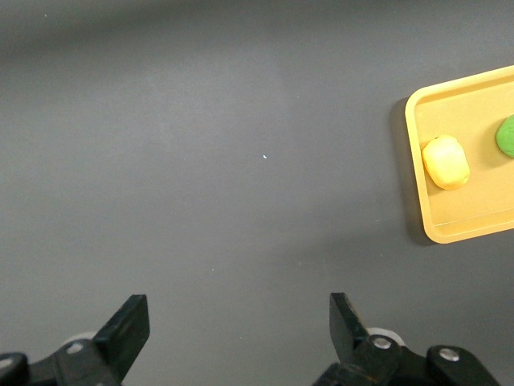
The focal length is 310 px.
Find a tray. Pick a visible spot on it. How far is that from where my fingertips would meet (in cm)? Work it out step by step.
Where the fingertips would meet: pixel (239, 314), depth ≈ 16.4 cm
Tray: pixel (468, 108), depth ≈ 51.7 cm
Forward = object depth − fingertip depth = 51.7 − 16.4 = 35.3 cm
Right of the fingertips ≈ 36.1 cm
Down from the fingertips ≈ -21.0 cm
Straight-line distance = √(forward² + right² + down²) = √(35.3² + 36.1² + (-21.0)²) = 54.7 cm
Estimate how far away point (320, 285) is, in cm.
57.1
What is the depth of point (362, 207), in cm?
54.9
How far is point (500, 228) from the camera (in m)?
0.527
